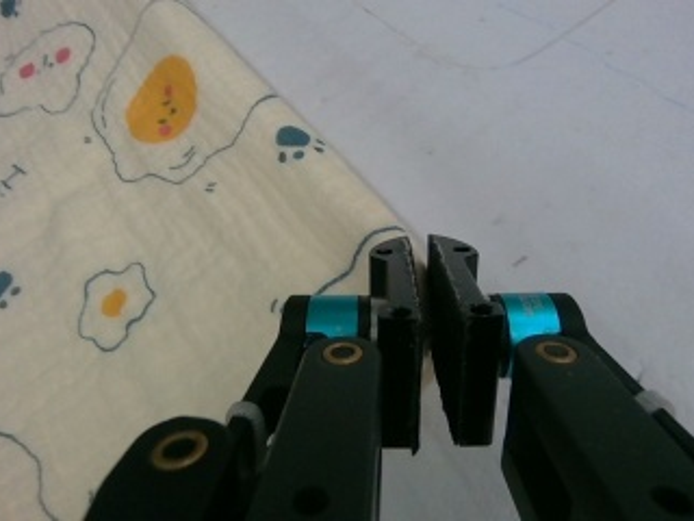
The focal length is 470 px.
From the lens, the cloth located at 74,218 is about 18.2 centimeters away.
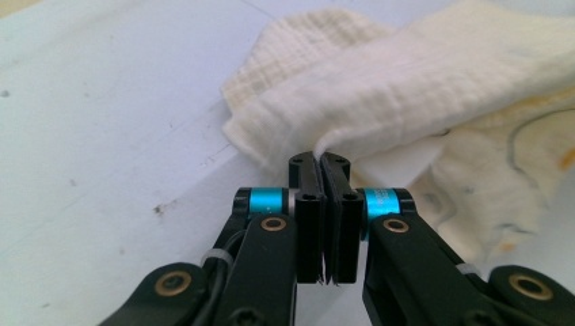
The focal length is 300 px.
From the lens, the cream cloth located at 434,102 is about 12.9 centimeters away.
